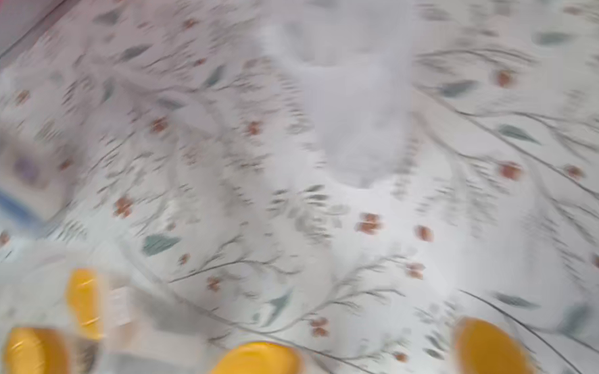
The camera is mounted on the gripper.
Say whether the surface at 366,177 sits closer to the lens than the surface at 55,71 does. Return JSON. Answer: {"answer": true}
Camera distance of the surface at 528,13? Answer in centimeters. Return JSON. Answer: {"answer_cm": 38.1}
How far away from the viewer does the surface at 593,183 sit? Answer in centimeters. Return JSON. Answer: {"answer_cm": 31.4}
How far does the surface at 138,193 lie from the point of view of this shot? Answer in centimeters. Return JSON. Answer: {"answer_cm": 39.1}
